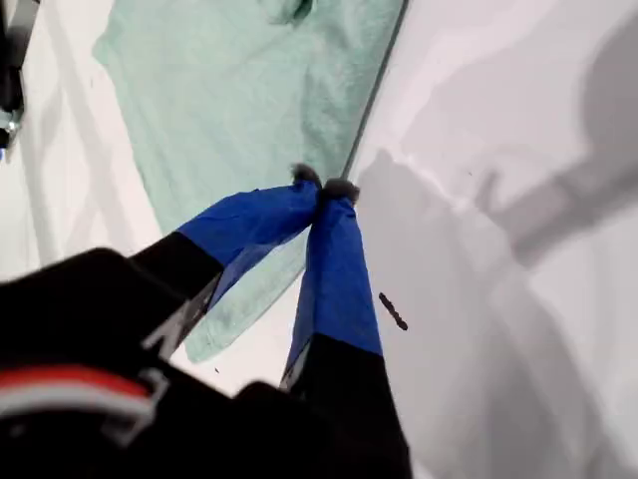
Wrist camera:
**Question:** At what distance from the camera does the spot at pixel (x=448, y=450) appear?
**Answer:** 215mm

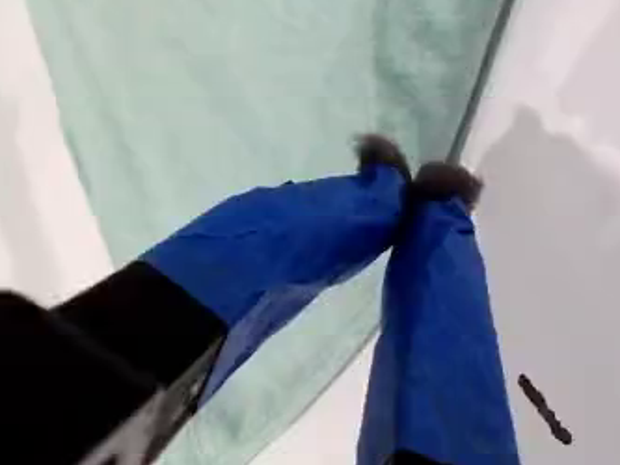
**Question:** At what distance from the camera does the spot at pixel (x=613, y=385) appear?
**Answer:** 211mm

